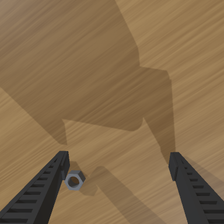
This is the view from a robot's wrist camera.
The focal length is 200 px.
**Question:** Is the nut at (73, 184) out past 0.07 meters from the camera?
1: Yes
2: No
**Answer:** 1

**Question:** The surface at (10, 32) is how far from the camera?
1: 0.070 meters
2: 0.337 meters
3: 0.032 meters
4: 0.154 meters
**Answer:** 4

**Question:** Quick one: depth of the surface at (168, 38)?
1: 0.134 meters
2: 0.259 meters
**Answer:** 1

